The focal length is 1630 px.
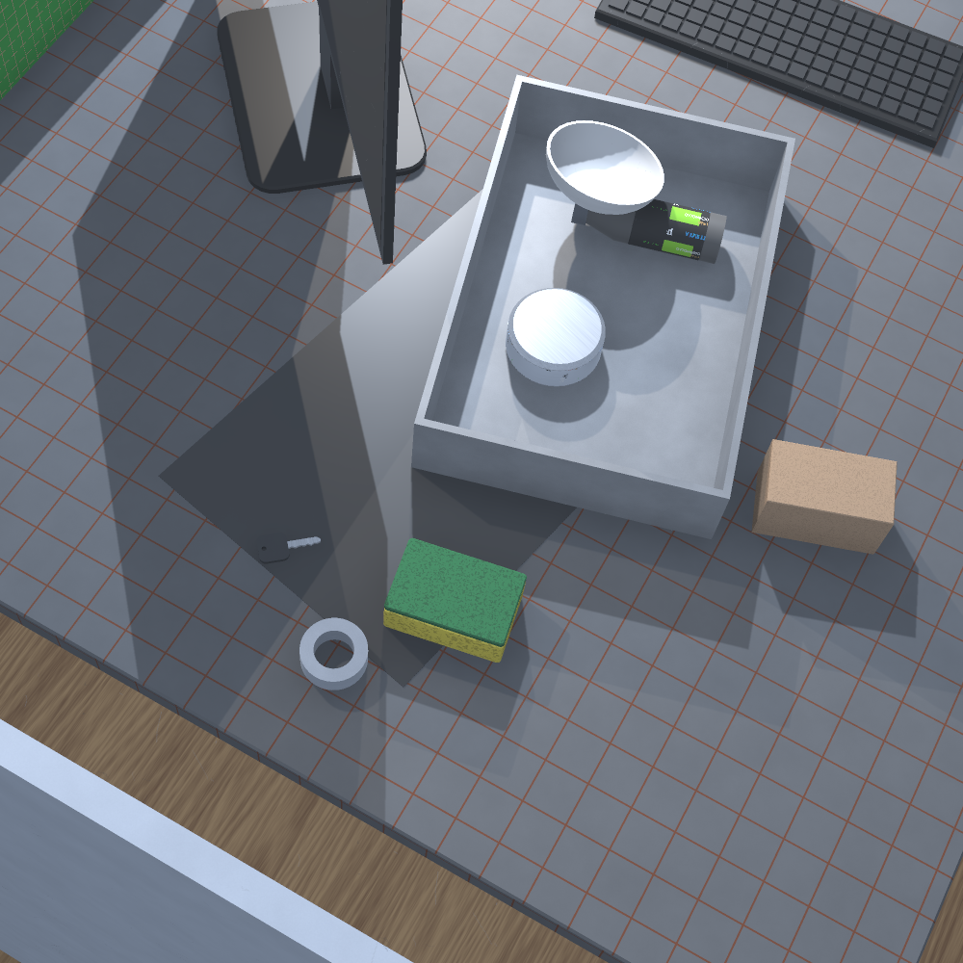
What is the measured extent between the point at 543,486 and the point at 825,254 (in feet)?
1.243

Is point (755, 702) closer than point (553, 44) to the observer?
Yes

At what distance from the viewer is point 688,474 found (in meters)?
1.389

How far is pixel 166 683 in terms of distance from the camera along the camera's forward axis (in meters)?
1.274

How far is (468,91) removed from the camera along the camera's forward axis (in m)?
1.572

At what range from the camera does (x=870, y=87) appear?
5.209 feet

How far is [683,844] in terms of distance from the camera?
1244mm

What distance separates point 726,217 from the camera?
1.468 metres

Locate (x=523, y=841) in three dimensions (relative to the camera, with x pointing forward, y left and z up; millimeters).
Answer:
(1236, -32, -273)

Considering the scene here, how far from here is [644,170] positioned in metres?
1.470

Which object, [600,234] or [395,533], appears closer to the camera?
[395,533]

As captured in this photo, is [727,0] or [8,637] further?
[8,637]

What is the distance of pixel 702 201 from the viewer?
152.5 centimetres

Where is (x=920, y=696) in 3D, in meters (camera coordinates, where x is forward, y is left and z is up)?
(1.313, -0.354, -0.174)

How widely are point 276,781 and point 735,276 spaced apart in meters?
0.852

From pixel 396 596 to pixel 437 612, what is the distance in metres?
0.035

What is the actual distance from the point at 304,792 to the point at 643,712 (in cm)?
75.1

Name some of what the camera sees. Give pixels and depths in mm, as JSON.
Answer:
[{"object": "box", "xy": [824, 497], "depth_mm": 1325}]
